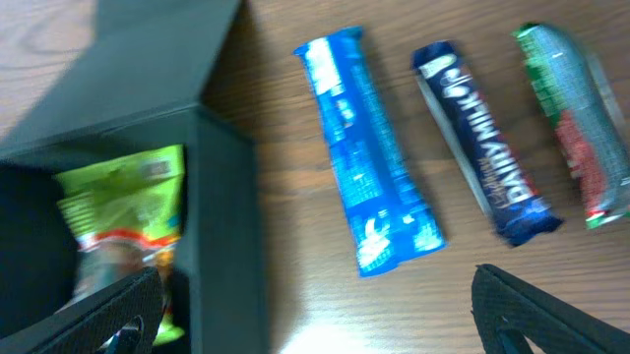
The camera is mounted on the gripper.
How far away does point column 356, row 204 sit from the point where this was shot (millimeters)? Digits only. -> 209
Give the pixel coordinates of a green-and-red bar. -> column 577, row 124
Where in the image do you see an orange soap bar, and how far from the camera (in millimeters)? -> Not in view
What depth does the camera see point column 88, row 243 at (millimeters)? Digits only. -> 280
